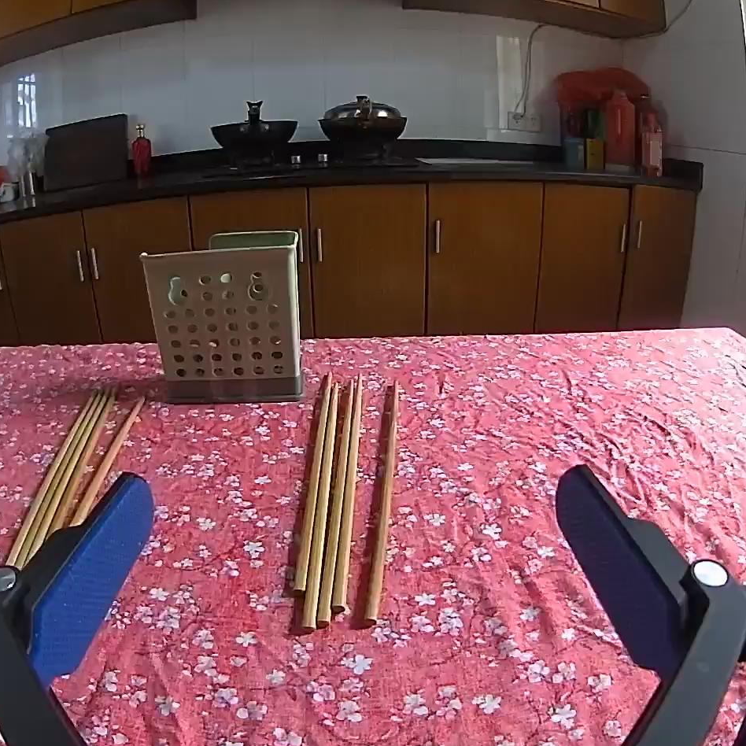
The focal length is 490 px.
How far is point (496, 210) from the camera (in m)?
1.557
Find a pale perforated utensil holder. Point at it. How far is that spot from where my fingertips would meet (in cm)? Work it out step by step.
Where the fingertips would meet: at (359, 468), depth ≈ 12.9 cm
Pale perforated utensil holder: at (227, 300), depth ≈ 40.3 cm
Ahead = object depth − fingertip depth = 40.3 − 12.9 = 27.4 cm
Right of the fingertips ≈ -11.0 cm
Down from the fingertips ≈ -6.5 cm
Total distance = √(ahead² + right² + down²) = √(27.4² + (-11.0)² + (-6.5)²) = 30.2 cm
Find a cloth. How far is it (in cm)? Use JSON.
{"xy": [463, 719], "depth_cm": 16.5}
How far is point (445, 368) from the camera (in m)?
0.504
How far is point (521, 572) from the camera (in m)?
0.247
